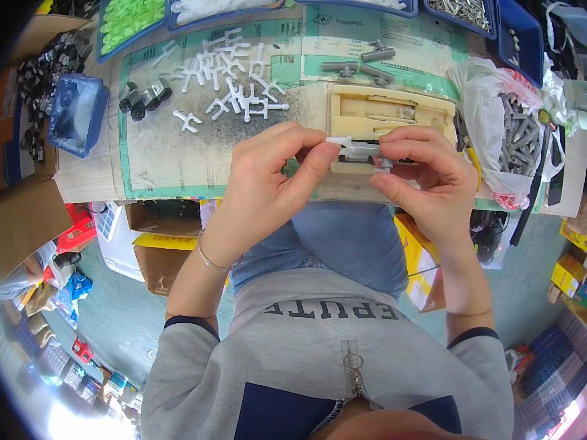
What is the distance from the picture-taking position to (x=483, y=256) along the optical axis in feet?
1.71

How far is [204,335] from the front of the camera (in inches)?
9.07

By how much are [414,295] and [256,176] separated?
31.23 inches

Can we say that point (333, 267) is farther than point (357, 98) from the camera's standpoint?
Yes

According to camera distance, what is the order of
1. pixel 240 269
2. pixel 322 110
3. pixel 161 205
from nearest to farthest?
1. pixel 322 110
2. pixel 240 269
3. pixel 161 205

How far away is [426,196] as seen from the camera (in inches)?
5.87

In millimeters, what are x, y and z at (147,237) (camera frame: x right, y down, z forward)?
(-516, 60, 672)

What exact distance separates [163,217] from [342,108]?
2.547 ft

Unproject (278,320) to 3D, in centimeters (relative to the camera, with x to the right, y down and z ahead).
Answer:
(-1.7, 10.3, 21.5)

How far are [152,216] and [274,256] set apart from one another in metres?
0.62

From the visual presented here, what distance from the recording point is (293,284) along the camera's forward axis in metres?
0.33

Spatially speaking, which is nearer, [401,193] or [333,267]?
[401,193]

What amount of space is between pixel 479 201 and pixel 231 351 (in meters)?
0.36

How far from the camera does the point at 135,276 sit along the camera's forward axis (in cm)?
81.3

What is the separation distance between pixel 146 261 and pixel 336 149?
2.685 ft

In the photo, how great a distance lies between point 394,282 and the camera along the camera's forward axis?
13.65 inches

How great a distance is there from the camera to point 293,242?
404 millimetres

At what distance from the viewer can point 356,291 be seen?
1.055 feet

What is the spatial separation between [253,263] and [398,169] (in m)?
0.29

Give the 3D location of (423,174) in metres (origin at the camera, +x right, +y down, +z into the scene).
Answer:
(0.112, -0.040, 0.170)

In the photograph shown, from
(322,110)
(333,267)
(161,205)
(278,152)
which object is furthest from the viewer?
(161,205)

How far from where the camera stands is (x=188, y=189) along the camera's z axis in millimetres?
253

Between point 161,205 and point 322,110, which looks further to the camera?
point 161,205
